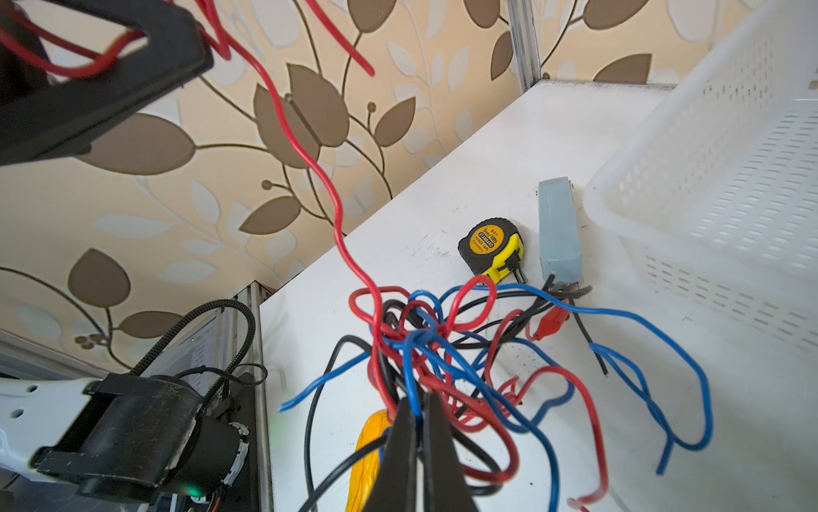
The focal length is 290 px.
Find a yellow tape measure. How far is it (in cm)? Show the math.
Position in the image: (490, 249)
Opposite edges: (460, 252), (523, 249)
Size in the image = √((523 − 460)² + (252 − 249)²) = 63 px
True size ≈ 7.1 cm
Distance from the camera = focal length × true size ÷ size in the image = 290 × 7.1 ÷ 63 = 32.7 cm
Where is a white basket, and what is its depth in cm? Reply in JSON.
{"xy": [705, 193], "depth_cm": 28.4}
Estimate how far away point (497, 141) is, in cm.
52.7
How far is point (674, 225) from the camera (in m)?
0.275
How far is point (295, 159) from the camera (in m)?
0.514
